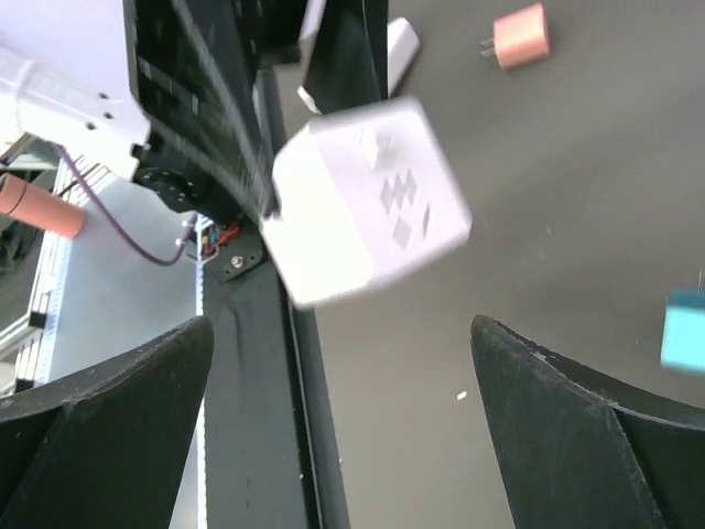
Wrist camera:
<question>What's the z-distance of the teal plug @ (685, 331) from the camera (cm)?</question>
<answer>24.3 cm</answer>
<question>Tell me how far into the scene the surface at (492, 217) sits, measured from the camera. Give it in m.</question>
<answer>0.363 m</answer>
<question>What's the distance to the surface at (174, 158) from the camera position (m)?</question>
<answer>0.433 m</answer>
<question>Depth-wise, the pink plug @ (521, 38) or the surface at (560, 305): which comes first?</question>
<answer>The surface at (560, 305)</answer>
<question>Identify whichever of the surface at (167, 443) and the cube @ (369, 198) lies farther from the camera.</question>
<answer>The cube @ (369, 198)</answer>
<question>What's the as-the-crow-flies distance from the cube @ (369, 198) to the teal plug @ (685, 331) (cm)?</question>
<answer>21.6 cm</answer>
